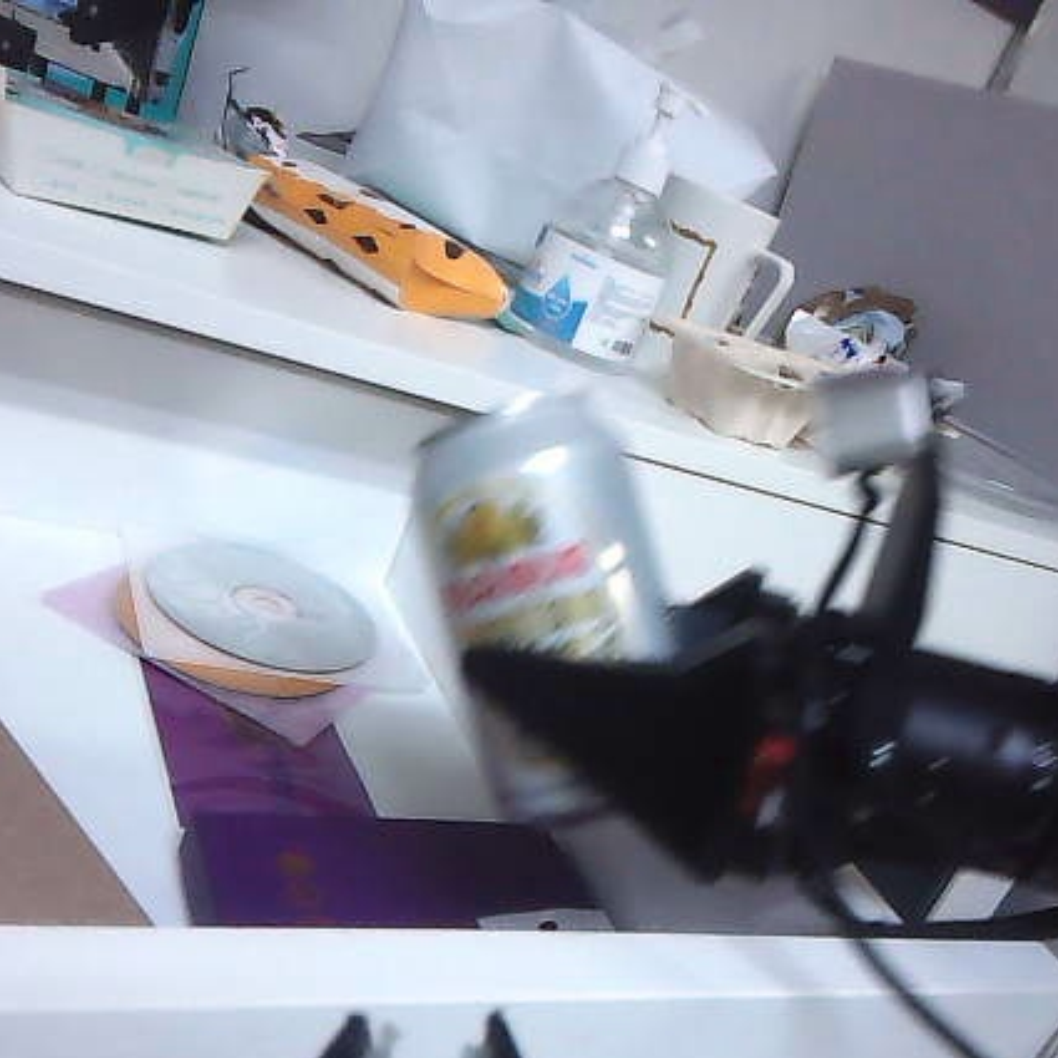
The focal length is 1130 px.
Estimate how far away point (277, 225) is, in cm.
64.6
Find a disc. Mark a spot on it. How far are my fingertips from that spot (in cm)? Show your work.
Where the fingertips would meet: pixel (426, 1053), depth ≈ 9.5 cm
Disc: pixel (270, 611), depth ≈ 57.7 cm
Forward = object depth − fingertip depth = 57.7 − 9.5 = 48.2 cm
Right of the fingertips ≈ -12.7 cm
Down from the fingertips ≈ -3.2 cm
Straight-line distance = √(forward² + right² + down²) = √(48.2² + (-12.7)² + (-3.2)²) = 49.9 cm
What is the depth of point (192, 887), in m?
0.379
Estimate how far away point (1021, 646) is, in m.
0.828
